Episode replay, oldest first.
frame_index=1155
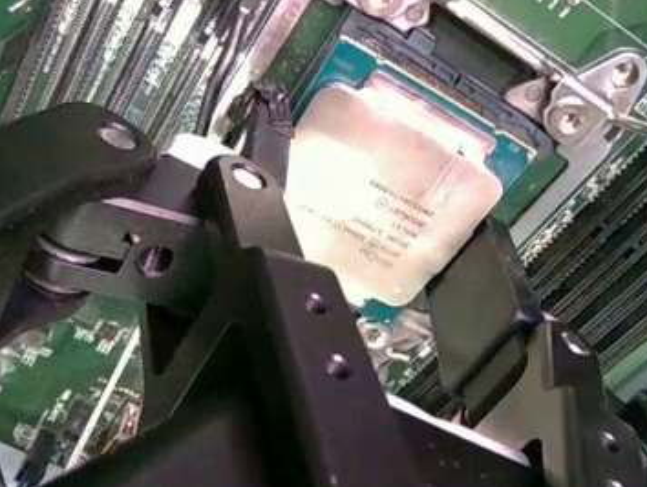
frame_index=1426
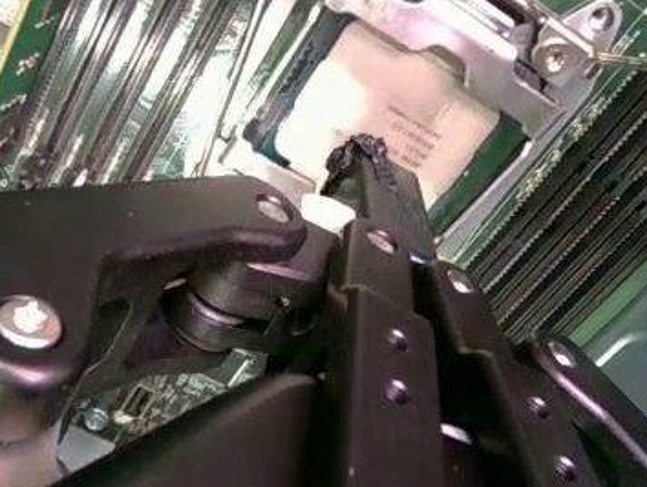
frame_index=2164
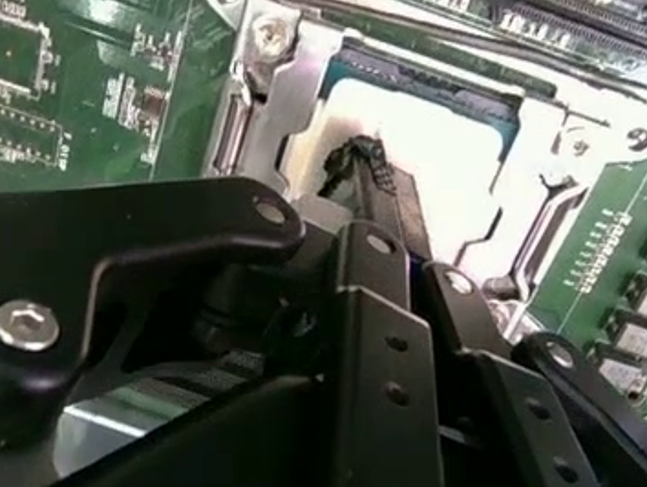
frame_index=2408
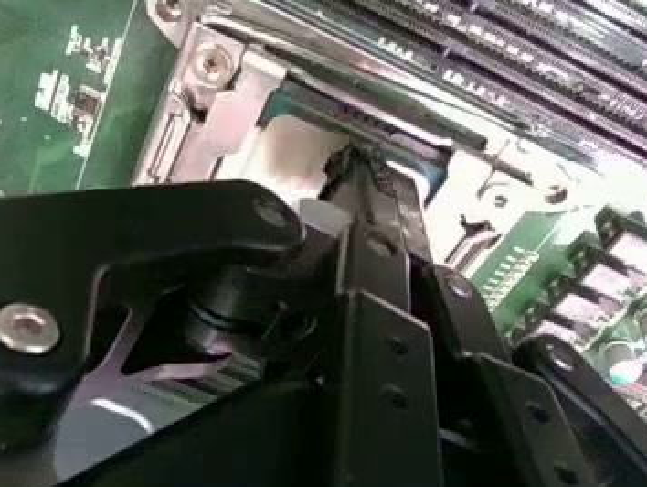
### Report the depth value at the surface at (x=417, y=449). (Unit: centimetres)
7.8 centimetres.

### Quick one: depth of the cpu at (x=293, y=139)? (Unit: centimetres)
16.1 centimetres.

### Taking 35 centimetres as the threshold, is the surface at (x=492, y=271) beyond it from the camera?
Nope.

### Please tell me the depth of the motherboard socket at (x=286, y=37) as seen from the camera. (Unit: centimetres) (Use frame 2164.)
15.3 centimetres.

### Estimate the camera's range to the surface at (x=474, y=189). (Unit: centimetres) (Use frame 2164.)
16.1 centimetres.

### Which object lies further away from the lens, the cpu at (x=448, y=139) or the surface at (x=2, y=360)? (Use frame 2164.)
The cpu at (x=448, y=139).

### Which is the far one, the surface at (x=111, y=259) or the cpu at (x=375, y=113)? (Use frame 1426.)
The cpu at (x=375, y=113).

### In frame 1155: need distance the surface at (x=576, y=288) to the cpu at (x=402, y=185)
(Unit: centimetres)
5.8 centimetres.

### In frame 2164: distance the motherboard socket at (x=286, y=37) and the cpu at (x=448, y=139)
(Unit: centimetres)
4.1 centimetres.

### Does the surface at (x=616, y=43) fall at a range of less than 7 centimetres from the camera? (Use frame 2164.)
Nope.

